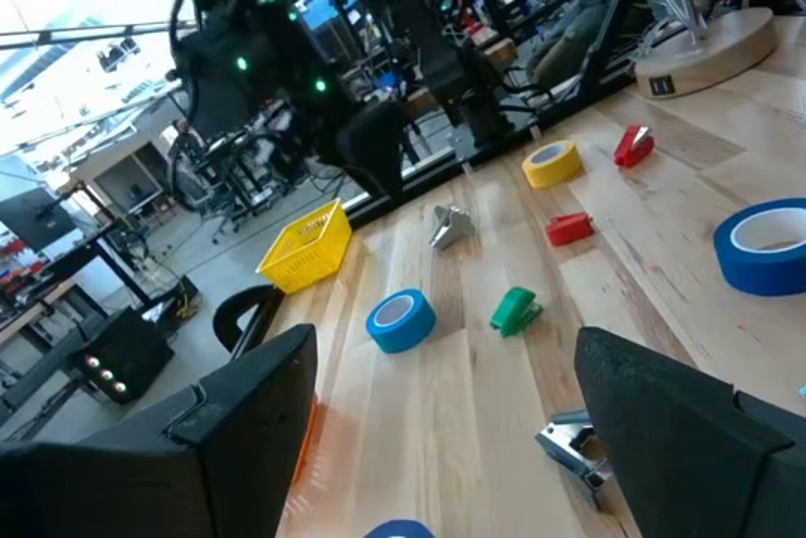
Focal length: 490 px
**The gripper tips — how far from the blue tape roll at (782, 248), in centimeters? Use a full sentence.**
From the fingertips, the distance to the blue tape roll at (782, 248) comes to 26.4 cm.

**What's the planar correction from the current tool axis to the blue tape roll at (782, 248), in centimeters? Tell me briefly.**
Shift 20.4 cm to the right and 2.5 cm down.

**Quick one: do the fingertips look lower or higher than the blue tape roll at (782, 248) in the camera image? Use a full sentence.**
The fingertips are lower in the camera image.

